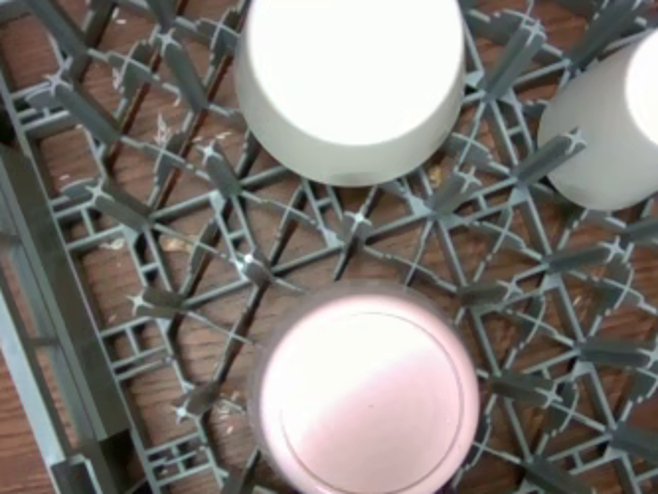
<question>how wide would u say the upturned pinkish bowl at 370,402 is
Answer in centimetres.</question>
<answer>10.5 cm</answer>
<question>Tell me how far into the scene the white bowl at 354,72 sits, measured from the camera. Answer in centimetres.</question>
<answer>28.1 cm</answer>
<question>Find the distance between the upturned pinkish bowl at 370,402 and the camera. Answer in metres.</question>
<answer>0.283 m</answer>
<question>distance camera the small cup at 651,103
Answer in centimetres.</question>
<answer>26.1 cm</answer>
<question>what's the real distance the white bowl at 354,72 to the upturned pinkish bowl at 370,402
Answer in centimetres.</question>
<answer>14.5 cm</answer>
